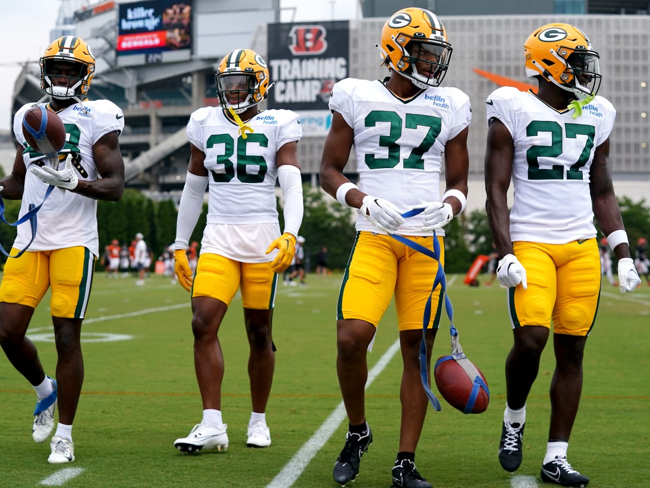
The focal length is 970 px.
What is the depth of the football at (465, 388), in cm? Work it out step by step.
Edges: (438, 359), (486, 410)
True size ≈ 31.6 cm
Apparent size = √((486 - 438)² + (410 - 359)²) = 70 px
Distance from the camera = focal length · true size / apparent size = 970 · 31.6 / 70 = 437.9 cm
